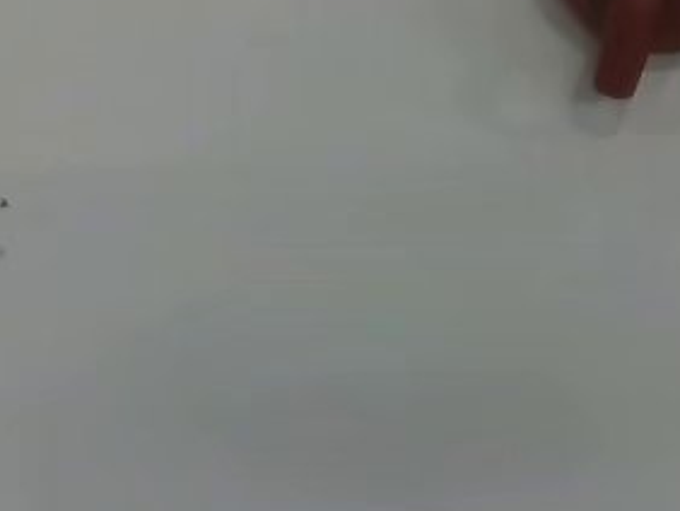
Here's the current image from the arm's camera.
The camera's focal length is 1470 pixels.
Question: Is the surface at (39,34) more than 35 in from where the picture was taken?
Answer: No.

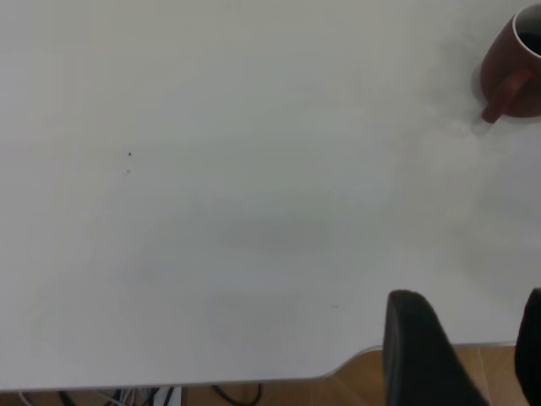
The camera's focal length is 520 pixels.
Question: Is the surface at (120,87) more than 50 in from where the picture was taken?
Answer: No.

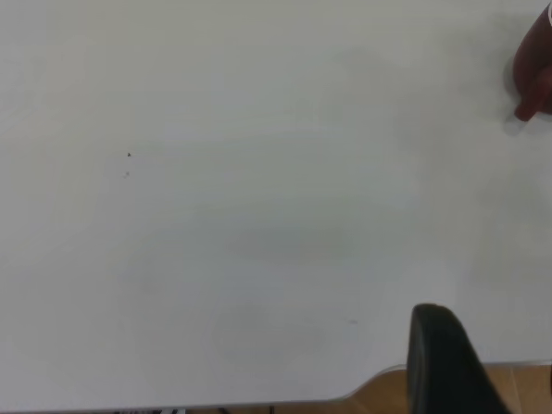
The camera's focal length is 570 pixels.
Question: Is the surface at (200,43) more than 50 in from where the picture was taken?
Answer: No.

